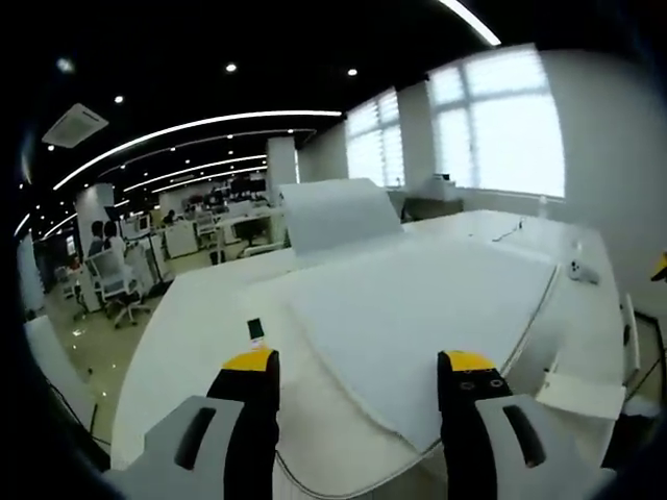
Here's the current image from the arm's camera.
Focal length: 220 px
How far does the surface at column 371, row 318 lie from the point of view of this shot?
6.7 in.
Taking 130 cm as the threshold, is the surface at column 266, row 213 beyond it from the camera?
Yes.
